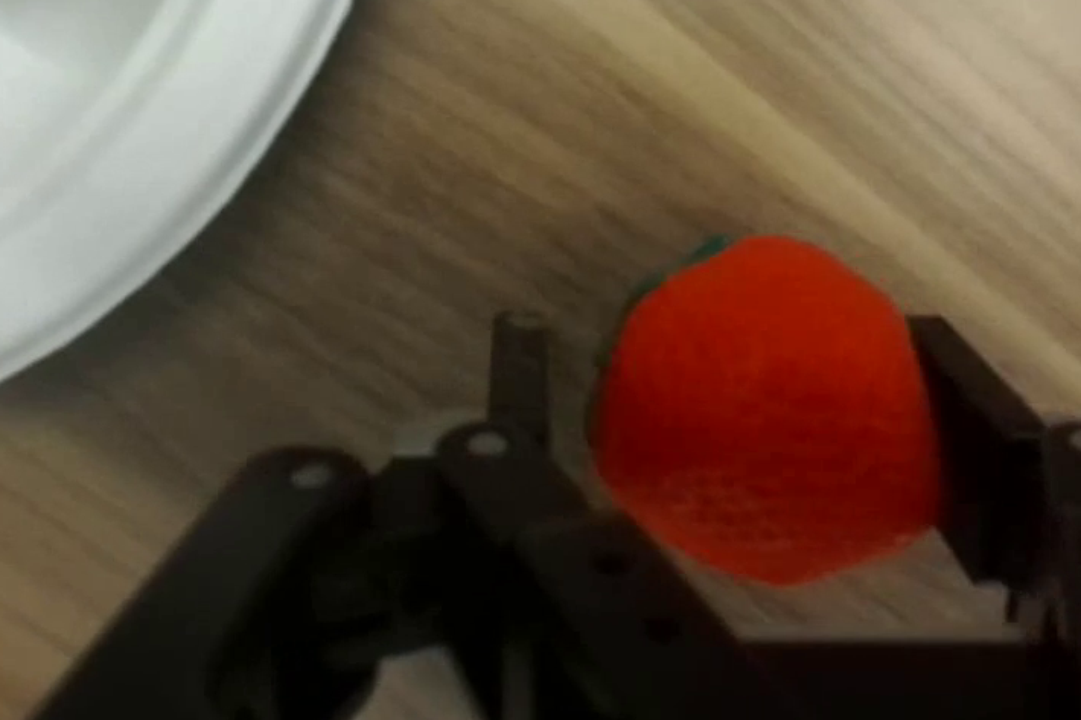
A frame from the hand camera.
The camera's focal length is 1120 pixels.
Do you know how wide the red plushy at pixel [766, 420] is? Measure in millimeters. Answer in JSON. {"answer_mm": 45}
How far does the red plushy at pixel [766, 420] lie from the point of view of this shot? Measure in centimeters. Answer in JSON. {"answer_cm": 13.9}
